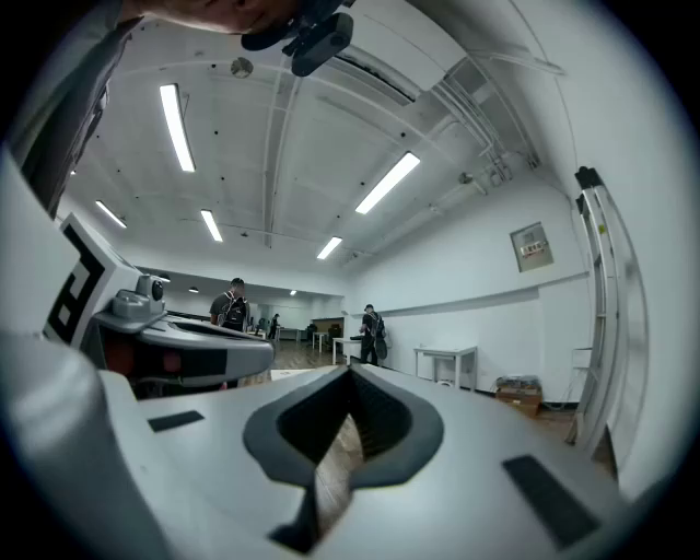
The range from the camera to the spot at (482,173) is 1.647 metres.
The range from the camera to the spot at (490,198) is 1.895 metres.
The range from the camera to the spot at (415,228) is 3.258 metres.
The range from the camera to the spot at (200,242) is 3.653 metres.
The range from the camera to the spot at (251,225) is 3.842 metres.
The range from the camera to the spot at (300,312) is 6.391 metres.
